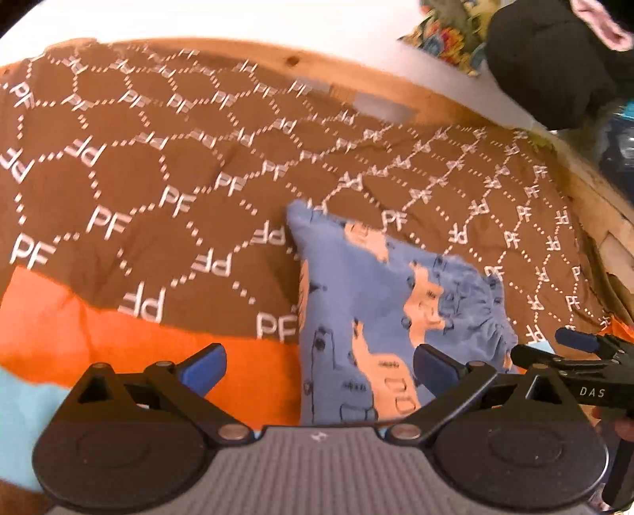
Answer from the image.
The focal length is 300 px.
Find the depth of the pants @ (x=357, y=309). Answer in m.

Estimated at 0.208 m.

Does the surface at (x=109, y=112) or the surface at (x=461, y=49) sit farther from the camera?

The surface at (x=461, y=49) is farther.

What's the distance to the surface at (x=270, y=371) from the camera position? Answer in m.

Approximately 0.184 m.

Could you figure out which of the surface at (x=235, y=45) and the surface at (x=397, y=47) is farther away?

The surface at (x=397, y=47) sits farther back.

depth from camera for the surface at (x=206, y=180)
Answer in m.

I'd estimate 0.265 m.

